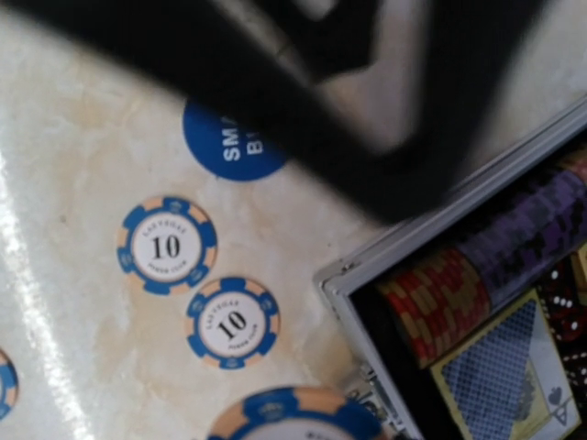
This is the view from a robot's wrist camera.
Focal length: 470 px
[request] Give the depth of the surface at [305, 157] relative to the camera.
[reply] Roughly 65 mm.
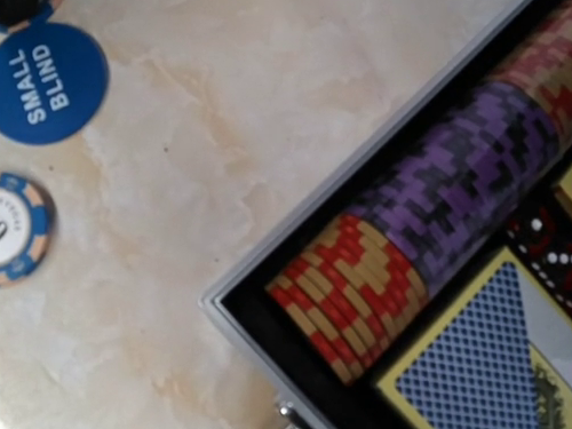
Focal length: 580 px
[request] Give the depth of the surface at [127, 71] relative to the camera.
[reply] Roughly 211 mm.
